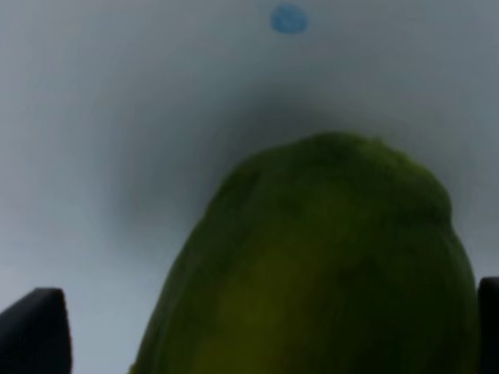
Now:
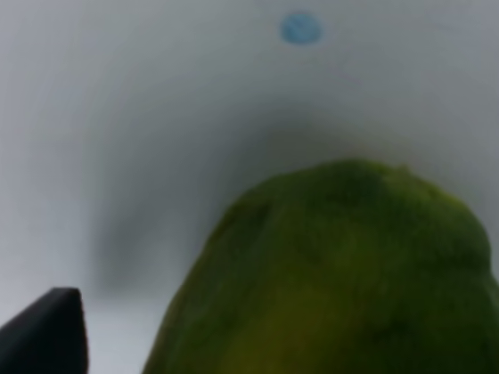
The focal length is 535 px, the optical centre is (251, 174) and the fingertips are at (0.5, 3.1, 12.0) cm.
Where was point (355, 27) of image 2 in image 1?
[338, 18]
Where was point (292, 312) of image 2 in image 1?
[276, 262]
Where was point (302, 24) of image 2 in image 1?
[290, 16]
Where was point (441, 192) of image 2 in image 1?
[408, 160]
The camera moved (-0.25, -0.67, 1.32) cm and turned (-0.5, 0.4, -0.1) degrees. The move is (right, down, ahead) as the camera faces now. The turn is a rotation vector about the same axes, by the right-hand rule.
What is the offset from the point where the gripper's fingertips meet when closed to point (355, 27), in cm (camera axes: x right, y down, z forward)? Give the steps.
Same point in image 1: (338, 18)
Lens distortion: small
With the camera's turn undone = (338, 18) rotated by (0.5, -0.4, 0.1) degrees = (335, 13)
Disparity in x = 335 - 355 = -20 px
Pixels from centre = 335 - 251 = 84 px
Depth = (focal length · move right - pixels from centre · move ahead) / disparity = (535 · (-0.25) - 84 · 1.32) / (-20) = (-133.75 - 110.88) / (-20) = -244.63 / (-20) = 12.2 cm
Right of the camera = (x - centre x) · depth / focal length = (355 - 251) · 12.2 / 535 = 2.4 cm
Down from the camera = (y - centre y) · depth / focal length = (27 - 174) · 12.2 / 535 = -3.4 cm
From the fingertips = (right, down, depth) - fingertips = (2.4, -3.4, 12.2) - (0.5, 3.1, 12.0) = (1.9, -6.5, 0.2) cm
Would the fingertips close on that exact spot? no
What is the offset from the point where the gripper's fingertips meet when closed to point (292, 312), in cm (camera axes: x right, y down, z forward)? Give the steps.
Same point in image 1: (276, 262)
Lens distortion: small
With the camera's turn undone = (276, 262) rotated by (0.5, -0.4, 0.1) degrees = (272, 257)
Disparity in y = 257 - 312 = -55 px
Pixels from centre = 257 - 174 = 83 px
Depth = (focal length · move down - pixels from centre · move ahead) / disparity = (535 · (-0.67) - 83 · 1.32) / (-55) = (-358.45 - 109.56) / (-55) = -468.01 / (-55) = 8.5 cm
Right of the camera = (x - centre x) · depth / focal length = (292 - 251) · 8.5 / 535 = 0.7 cm
Down from the camera = (y - centre y) · depth / focal length = (312 - 174) · 8.5 / 535 = 2.2 cm
From the fingertips = (right, down, depth) - fingertips = (0.7, 2.2, 8.5) - (0.5, 3.1, 12.0) = (0.2, -0.9, -3.5) cm
Would the fingertips close on that exact spot? no
